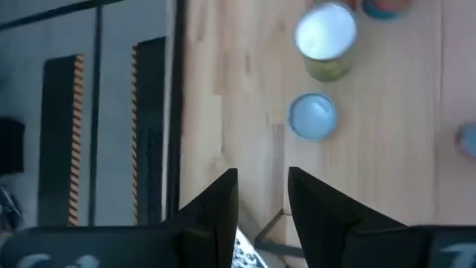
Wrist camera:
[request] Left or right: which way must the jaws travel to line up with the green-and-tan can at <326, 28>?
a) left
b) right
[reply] b
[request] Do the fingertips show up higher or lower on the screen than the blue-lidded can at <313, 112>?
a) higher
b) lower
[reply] b
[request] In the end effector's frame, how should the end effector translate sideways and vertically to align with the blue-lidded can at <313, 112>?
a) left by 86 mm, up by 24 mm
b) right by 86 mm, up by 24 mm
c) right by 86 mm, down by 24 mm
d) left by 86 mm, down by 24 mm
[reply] c
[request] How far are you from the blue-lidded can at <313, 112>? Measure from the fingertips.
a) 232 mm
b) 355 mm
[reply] a
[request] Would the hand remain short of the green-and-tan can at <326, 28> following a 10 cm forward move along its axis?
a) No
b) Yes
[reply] b
